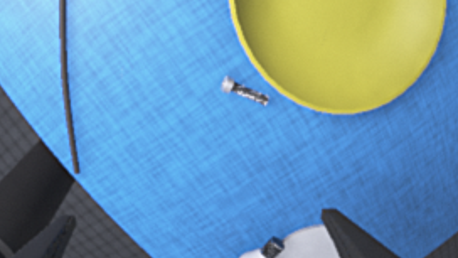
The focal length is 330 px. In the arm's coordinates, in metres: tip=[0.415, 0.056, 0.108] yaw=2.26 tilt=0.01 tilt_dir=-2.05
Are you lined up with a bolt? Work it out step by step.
Bolt: at (243, 90)
Going straight down, the gripper lands at: (196, 116)
Offset right in the image: about 0.035 m
Offset up in the image: about 0.023 m
Image right, in the arm's axes = (cos(yaw), sin(yaw)) = (cos(2.26), sin(2.26)) = (-0.636, 0.772)
Image up, in the arm's axes = (-sin(yaw), cos(yaw)) = (-0.772, -0.636)
Move = offset right * image right + offset up * image up = 0.035 * (-0.636, 0.772) + 0.023 * (-0.772, -0.636) = (-0.040, 0.012) m
New position = tip + move = (0.415, 0.056) + (-0.040, 0.012) = (0.375, 0.068) m
Length of the move = sqrt((-0.040)^2 + 0.012^2) = 0.042 m
Lined up (within 0.02 m)? 0.042 >= 0.02, so no
